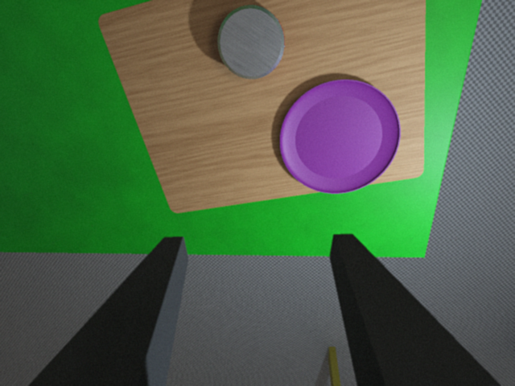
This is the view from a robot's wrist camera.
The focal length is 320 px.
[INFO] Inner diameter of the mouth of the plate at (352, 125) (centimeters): 17
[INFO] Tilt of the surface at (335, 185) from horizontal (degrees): 19
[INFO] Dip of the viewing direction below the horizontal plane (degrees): 62
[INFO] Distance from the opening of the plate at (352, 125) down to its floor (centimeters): 1
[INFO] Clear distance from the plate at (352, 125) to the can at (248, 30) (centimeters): 5
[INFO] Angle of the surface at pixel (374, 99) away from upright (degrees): 72
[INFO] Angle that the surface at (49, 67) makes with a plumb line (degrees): 90
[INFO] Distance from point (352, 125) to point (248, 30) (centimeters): 19
